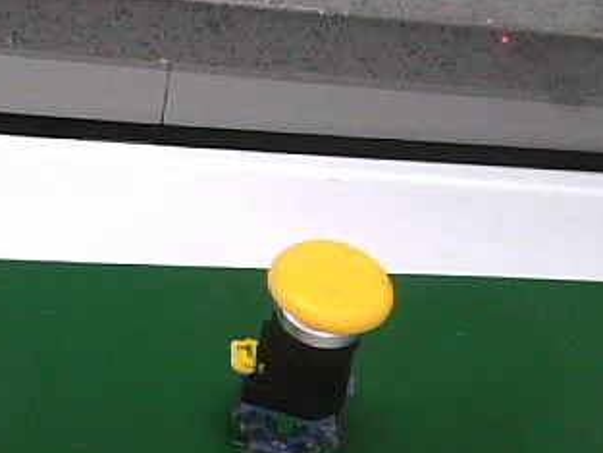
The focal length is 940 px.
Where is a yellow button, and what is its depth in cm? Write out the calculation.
Pixel: (328, 284)
Opposite edges: (268, 287), (392, 287)
Apparent size = 392 - 268 = 124 px
Physical size ≈ 3.7 cm
Depth = focal length × physical size / apparent size = 940 × 3.7 / 124 = 28.0 cm
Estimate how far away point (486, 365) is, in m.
0.370
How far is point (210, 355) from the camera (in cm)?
35.6
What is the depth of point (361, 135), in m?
0.579
